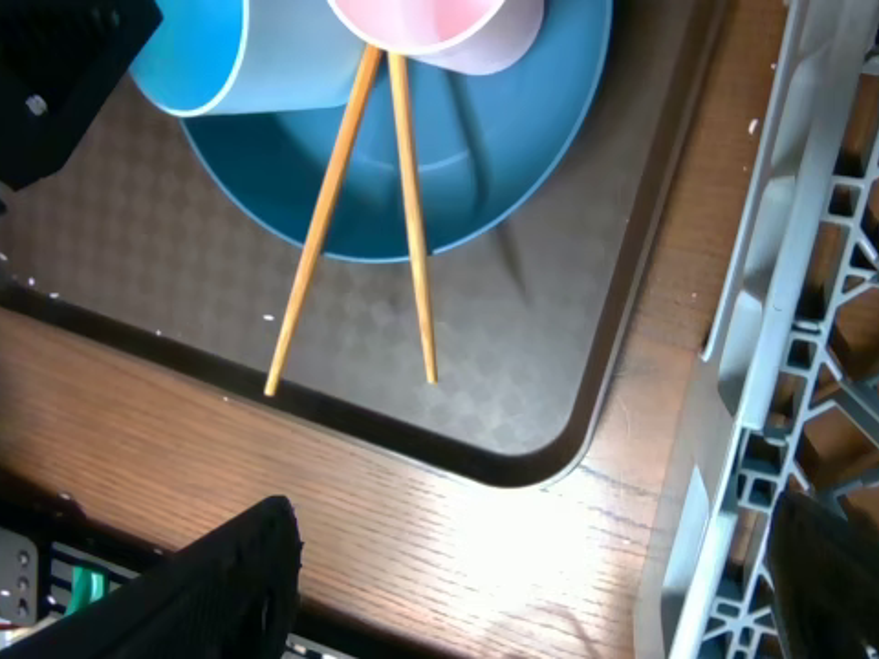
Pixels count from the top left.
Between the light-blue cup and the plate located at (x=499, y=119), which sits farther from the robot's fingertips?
the plate

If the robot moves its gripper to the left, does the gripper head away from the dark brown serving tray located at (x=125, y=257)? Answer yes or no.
no

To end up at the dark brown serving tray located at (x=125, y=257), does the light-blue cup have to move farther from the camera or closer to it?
farther

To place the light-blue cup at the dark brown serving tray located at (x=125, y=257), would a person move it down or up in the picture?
down

